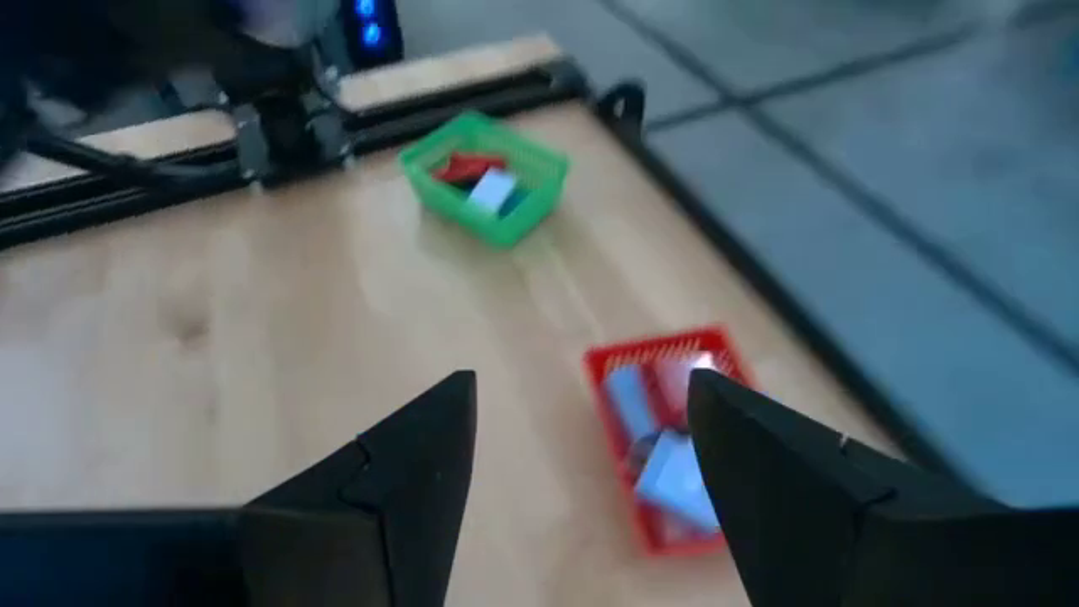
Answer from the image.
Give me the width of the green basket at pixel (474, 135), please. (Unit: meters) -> 0.163 m.
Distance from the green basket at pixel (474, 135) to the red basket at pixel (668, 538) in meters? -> 0.460 m.
